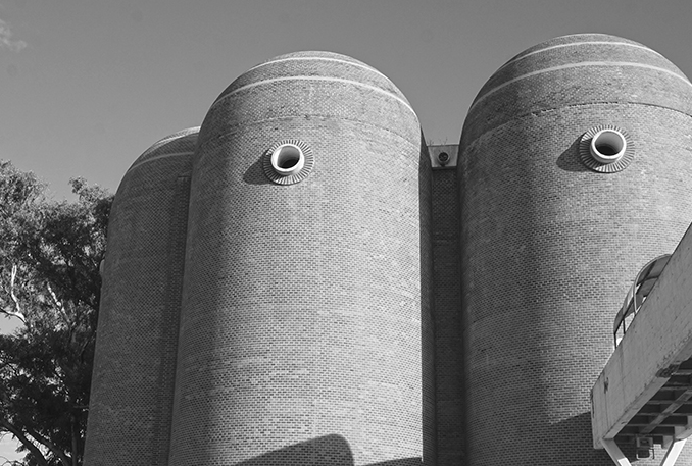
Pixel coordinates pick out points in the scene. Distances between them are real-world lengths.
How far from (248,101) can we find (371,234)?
221 inches

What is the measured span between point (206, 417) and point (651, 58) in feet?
52.7

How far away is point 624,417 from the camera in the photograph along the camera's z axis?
18000mm

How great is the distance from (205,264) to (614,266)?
11.0 m

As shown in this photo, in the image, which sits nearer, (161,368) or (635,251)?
(635,251)

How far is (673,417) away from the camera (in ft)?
62.4

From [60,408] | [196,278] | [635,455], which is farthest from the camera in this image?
[60,408]

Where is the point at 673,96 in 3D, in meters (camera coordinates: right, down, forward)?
(9.17, -3.83, 26.20)

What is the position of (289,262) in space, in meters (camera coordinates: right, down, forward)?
(-1.51, 0.79, 24.87)

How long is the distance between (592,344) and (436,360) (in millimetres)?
5181

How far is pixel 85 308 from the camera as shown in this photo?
40079 mm

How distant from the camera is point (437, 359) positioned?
26.9 metres

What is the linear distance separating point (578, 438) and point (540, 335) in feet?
9.07

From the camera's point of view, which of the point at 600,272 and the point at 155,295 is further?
the point at 155,295

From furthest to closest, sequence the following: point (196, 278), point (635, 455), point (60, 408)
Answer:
1. point (60, 408)
2. point (196, 278)
3. point (635, 455)

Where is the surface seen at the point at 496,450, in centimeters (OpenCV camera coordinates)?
(383, 554, 2370)

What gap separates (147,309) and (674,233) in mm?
15915

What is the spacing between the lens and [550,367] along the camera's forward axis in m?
23.3

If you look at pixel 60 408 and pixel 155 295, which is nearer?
pixel 155 295

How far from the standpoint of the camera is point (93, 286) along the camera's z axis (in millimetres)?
40495

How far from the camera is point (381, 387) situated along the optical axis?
2413 cm

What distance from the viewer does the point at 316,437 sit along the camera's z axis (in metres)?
23.1

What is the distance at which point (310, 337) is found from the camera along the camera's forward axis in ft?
78.9
